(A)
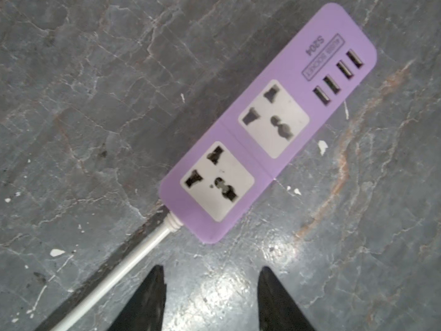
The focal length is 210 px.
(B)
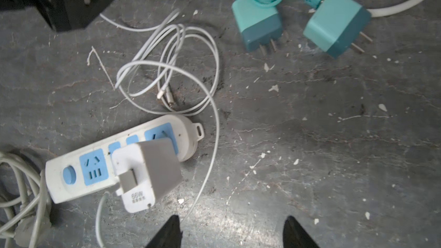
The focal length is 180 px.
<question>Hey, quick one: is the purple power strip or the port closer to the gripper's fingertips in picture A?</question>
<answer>the purple power strip</answer>
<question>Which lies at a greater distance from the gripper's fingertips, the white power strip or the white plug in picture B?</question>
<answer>the white power strip</answer>
